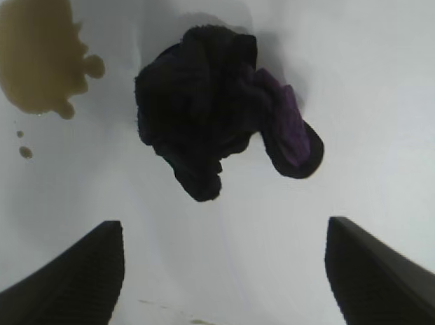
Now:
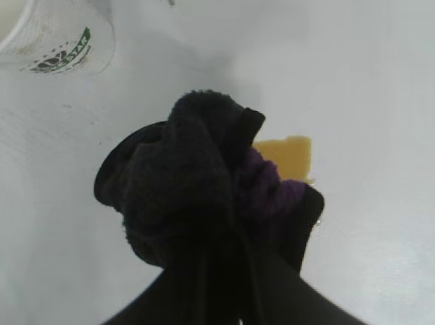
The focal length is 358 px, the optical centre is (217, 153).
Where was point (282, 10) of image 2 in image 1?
out of view
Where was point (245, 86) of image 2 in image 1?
out of view
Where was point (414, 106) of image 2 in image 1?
out of view
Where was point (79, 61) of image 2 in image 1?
out of view
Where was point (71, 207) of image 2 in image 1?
out of view
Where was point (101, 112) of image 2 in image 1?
out of view
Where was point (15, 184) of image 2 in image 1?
out of view
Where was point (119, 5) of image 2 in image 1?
out of view
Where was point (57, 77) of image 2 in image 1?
out of view
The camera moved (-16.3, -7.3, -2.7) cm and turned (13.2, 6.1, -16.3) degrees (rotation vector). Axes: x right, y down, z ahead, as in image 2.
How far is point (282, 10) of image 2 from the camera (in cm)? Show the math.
In image 1: out of view, so can't triangulate
Depth ≈ 27.1 cm
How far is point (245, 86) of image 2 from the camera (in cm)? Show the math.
In image 1: out of view, so can't triangulate
Depth ≈ 27.5 cm
